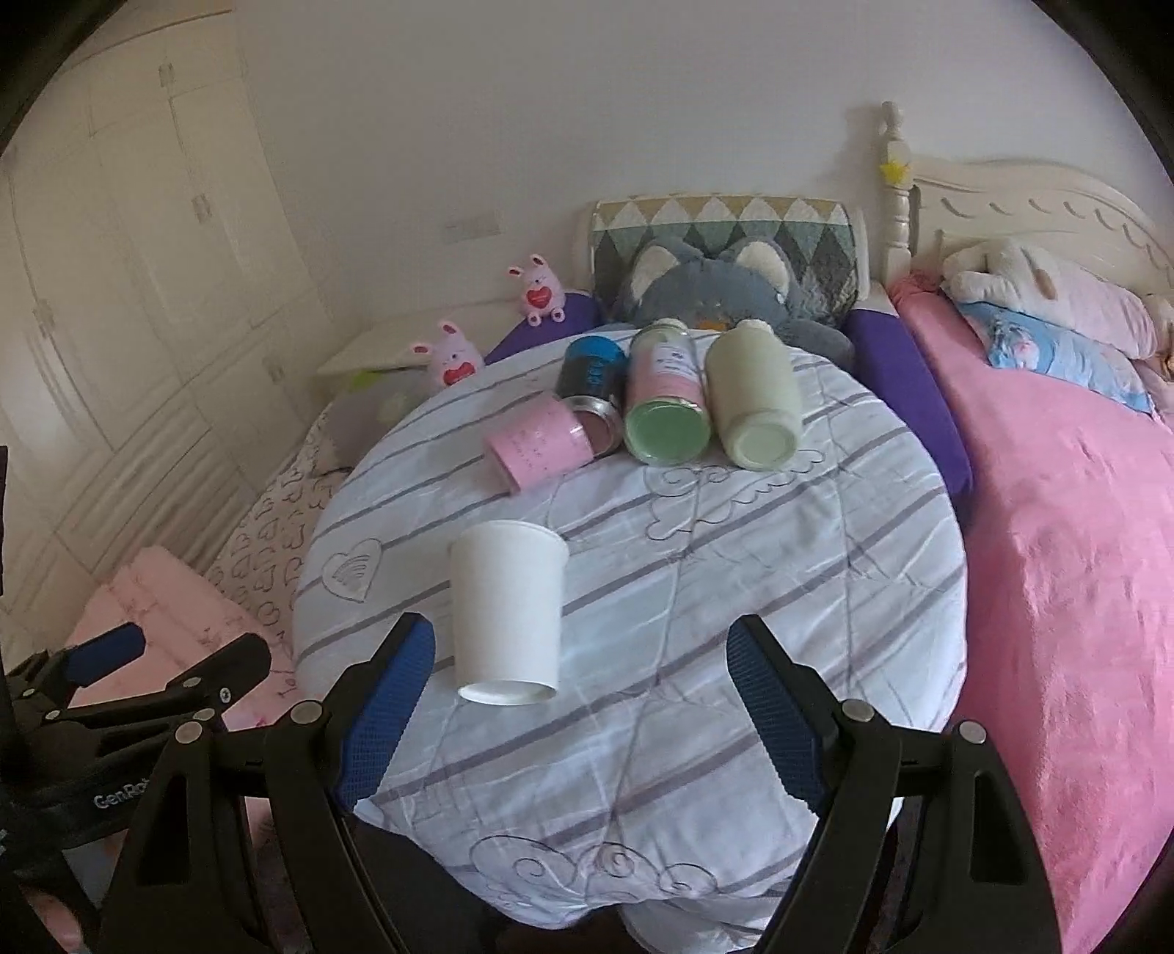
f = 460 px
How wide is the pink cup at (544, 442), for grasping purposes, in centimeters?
6.9
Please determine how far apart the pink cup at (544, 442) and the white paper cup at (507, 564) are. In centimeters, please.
12.9
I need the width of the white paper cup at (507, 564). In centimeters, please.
5.8
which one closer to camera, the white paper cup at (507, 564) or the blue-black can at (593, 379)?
white paper cup
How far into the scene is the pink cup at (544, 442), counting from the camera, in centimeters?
33.6
